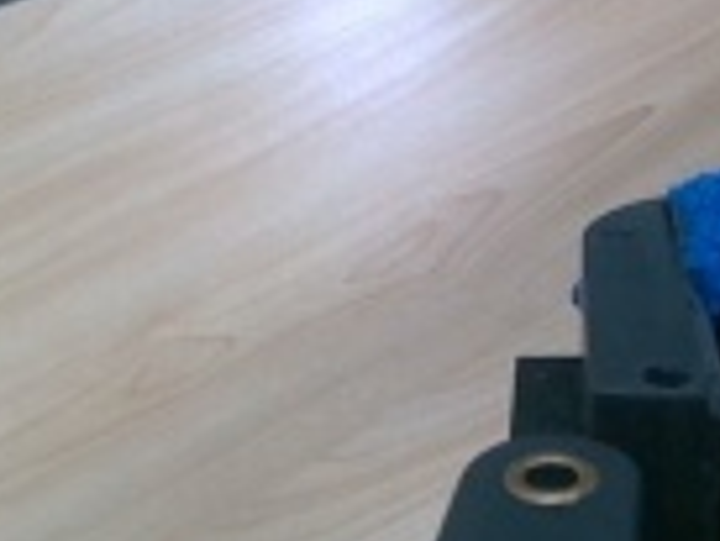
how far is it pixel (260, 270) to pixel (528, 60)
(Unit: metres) 0.136
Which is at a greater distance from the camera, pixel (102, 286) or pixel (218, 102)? pixel (218, 102)
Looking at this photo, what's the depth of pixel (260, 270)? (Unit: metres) 0.354
